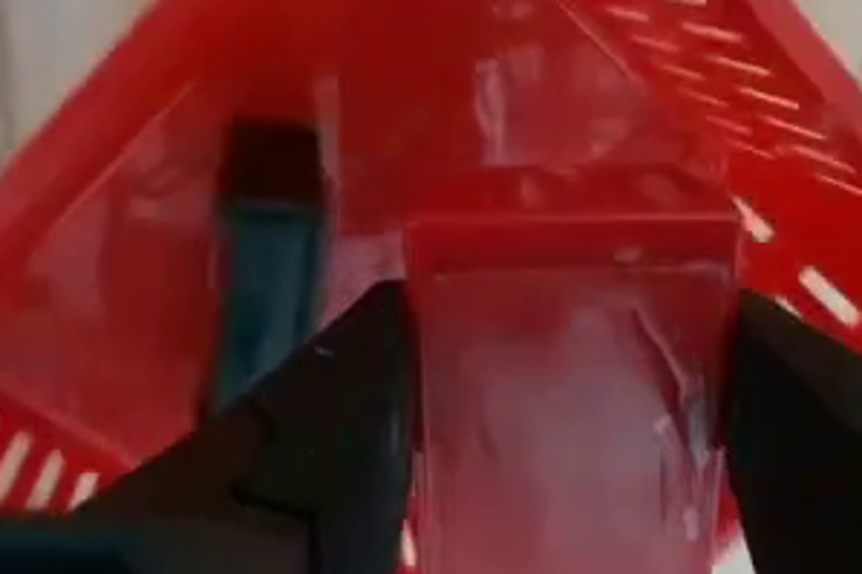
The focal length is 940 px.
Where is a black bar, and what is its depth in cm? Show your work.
Pixel: (263, 232)
Endpoints: (224, 266), (321, 273)
Size in the image = sqrt((321 - 224)^2 + (273 - 266)^2) = 97 px
Physical size: about 1.4 cm
Depth = focal length * physical size / size in the image = 940 * 1.4 / 97 = 13.6 cm
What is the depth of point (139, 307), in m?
0.17
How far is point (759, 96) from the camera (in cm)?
13.7
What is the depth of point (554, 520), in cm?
9.9
